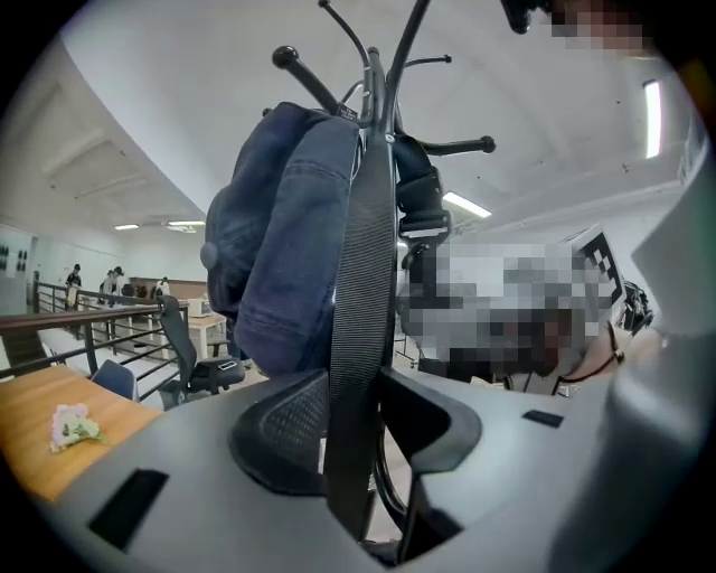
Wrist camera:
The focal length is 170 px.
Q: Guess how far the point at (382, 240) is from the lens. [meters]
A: Approximately 0.09 m
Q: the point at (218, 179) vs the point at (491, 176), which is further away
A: The point at (491, 176)
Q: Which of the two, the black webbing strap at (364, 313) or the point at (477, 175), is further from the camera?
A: The point at (477, 175)
